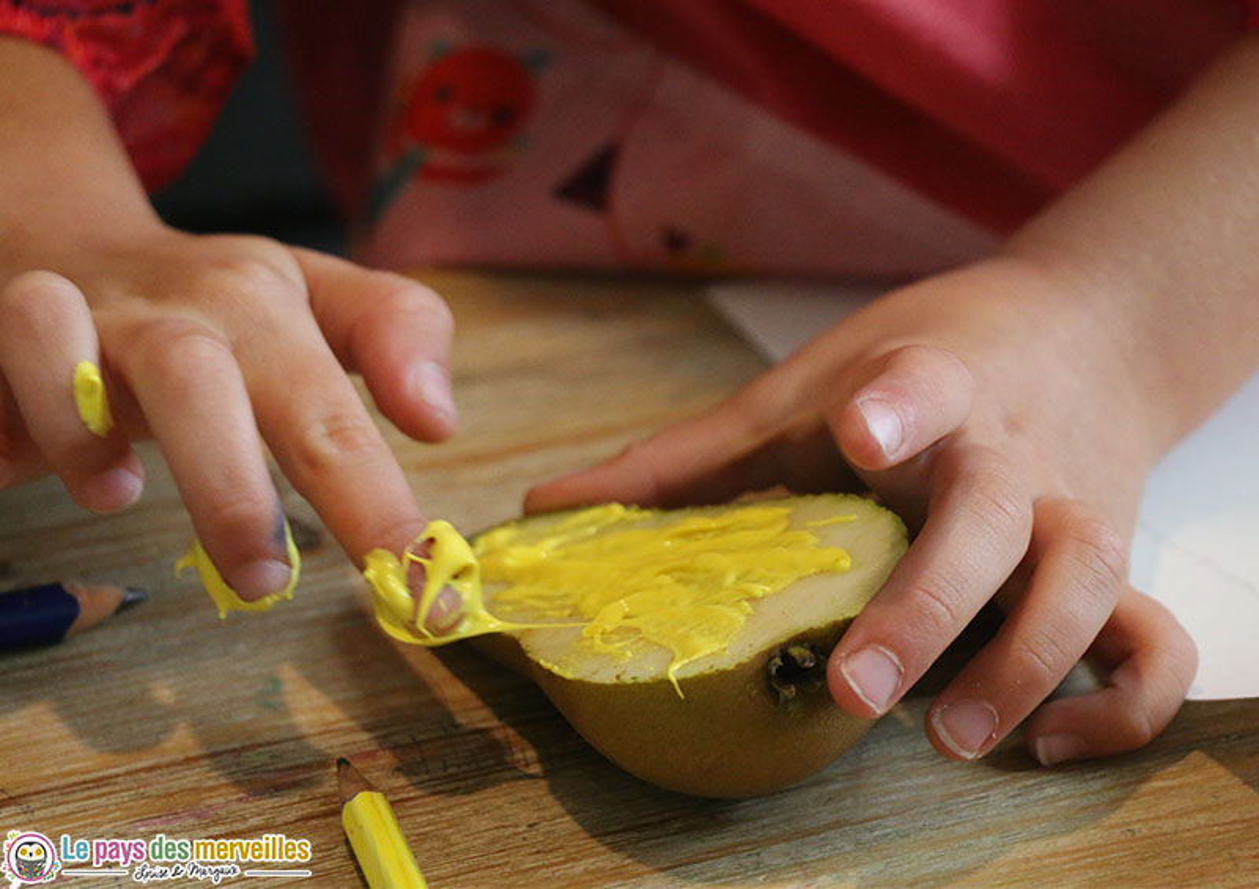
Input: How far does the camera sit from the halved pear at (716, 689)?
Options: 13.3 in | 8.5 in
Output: 13.3 in
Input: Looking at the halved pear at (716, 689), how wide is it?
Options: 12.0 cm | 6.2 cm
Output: 6.2 cm
